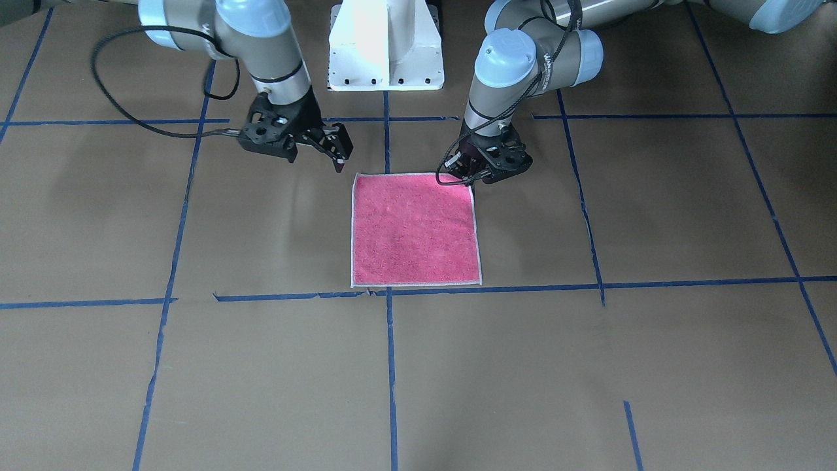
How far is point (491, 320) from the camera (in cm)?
81.9
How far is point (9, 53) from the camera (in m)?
1.016
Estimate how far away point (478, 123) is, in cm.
70.3
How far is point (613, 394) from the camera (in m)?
0.778
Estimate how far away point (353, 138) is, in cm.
97.4
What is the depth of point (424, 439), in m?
0.736
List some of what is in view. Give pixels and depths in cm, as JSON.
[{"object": "pink towel white edge", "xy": [409, 229], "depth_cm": 88.5}]
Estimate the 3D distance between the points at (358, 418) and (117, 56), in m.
0.963
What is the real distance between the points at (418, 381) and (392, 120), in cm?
55.5
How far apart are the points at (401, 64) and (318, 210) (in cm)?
40.9
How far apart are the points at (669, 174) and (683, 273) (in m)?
0.225
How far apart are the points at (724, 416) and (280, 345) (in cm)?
77.4
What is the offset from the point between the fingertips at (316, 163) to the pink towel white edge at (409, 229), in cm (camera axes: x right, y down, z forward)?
16.4, 11.7, 8.2
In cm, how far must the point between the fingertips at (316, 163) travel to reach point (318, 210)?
11.9
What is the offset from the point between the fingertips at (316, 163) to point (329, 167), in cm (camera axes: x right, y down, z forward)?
-0.4, -1.4, 13.7
